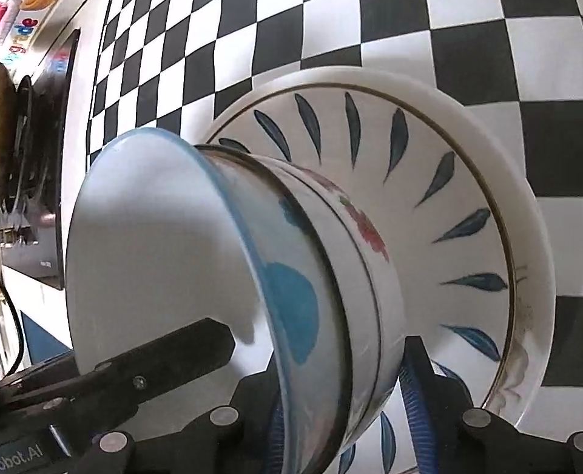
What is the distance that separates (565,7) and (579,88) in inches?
1.57

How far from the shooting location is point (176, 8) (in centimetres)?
26.7

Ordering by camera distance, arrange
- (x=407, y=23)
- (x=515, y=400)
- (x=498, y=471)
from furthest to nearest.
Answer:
(x=407, y=23) > (x=515, y=400) > (x=498, y=471)

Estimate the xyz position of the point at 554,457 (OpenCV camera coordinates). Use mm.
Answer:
(56, 50, 56)

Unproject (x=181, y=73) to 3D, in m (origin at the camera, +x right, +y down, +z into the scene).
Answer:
(-0.088, -0.124, 0.259)

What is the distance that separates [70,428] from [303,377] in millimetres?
80

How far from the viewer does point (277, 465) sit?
0.244ft

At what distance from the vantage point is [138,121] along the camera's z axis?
0.300 m

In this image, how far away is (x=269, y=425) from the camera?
0.276 feet

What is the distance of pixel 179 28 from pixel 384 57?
0.631 feet

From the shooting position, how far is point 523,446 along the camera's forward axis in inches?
2.34

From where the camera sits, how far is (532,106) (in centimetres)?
12.2

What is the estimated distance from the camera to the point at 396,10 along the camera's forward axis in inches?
6.06

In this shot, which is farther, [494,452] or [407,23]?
[407,23]

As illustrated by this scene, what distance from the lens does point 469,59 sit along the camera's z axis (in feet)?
0.446

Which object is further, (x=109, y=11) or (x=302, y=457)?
(x=109, y=11)

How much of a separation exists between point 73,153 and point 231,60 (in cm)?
31.6
